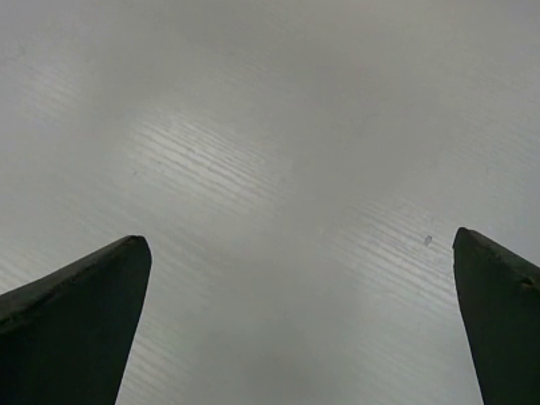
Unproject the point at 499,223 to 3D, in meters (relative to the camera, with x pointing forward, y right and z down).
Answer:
(0.299, 0.134, 0.013)

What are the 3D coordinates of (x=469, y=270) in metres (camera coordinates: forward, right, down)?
(0.129, 0.050, 0.017)

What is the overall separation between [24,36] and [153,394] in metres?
0.234

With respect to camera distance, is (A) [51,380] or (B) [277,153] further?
(B) [277,153]

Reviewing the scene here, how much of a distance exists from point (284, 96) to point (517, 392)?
0.815 feet

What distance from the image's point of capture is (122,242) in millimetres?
139

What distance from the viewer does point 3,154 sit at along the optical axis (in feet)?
1.094

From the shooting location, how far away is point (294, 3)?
1.083ft

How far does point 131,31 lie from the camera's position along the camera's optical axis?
337 mm

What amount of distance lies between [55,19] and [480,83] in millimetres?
271

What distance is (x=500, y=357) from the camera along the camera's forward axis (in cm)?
10.7

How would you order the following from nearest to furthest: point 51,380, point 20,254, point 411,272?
point 51,380 → point 411,272 → point 20,254

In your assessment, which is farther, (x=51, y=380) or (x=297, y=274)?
(x=297, y=274)

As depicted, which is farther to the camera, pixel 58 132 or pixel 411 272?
pixel 58 132

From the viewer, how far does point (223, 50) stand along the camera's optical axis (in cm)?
33.0

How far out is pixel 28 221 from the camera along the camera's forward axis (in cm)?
32.6

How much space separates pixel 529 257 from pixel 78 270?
26.2 cm

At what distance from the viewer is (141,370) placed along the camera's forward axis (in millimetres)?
308

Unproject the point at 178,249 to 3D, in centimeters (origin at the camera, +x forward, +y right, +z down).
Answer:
(31.5, -5.3, 2.7)

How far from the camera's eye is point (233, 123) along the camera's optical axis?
32.2cm

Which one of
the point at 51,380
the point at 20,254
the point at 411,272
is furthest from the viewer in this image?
the point at 20,254

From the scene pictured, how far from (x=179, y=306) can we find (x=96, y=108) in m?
0.131

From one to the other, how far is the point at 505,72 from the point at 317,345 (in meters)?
0.200
